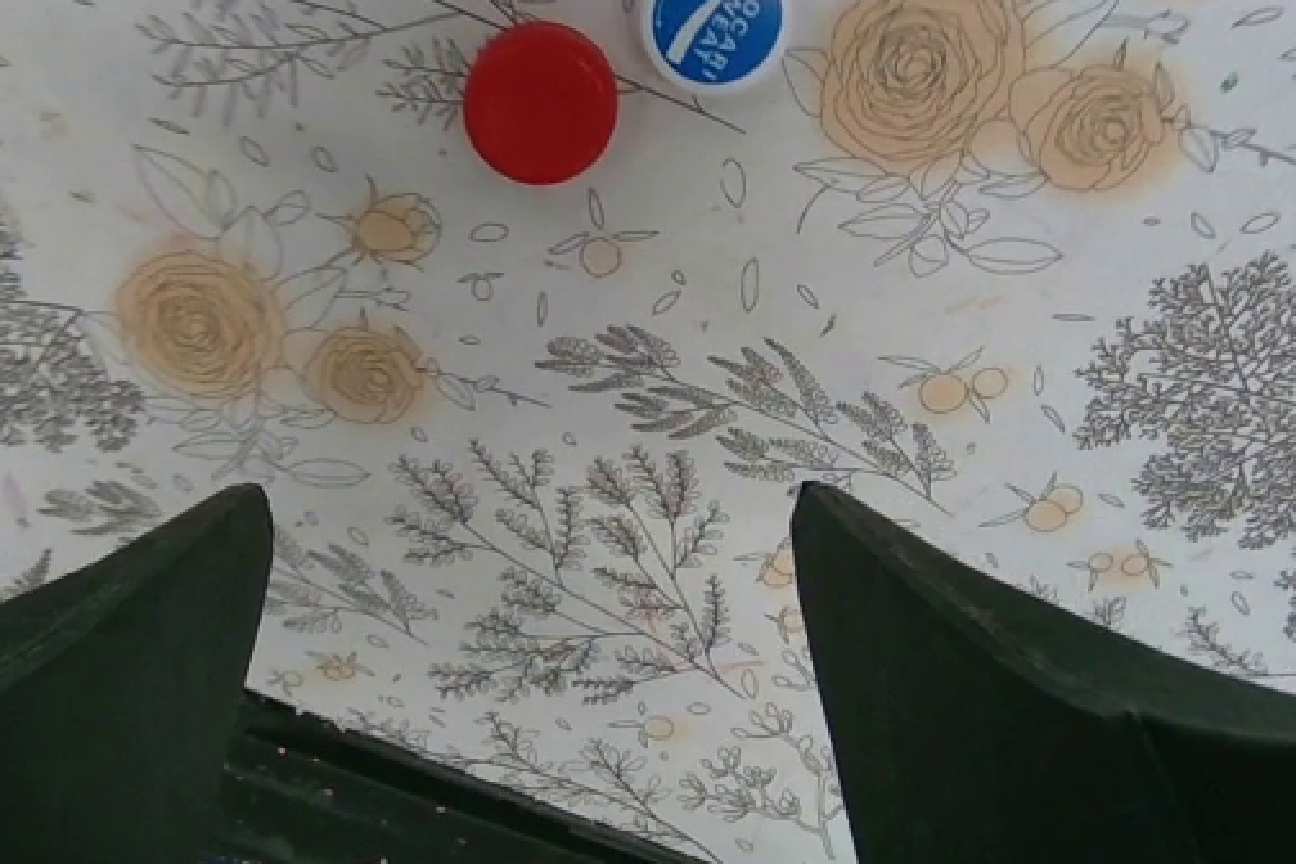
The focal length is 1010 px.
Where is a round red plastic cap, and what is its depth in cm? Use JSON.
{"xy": [541, 101], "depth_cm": 20.5}
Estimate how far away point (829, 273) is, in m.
0.229
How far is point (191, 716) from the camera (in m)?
0.117
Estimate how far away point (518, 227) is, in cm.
22.8
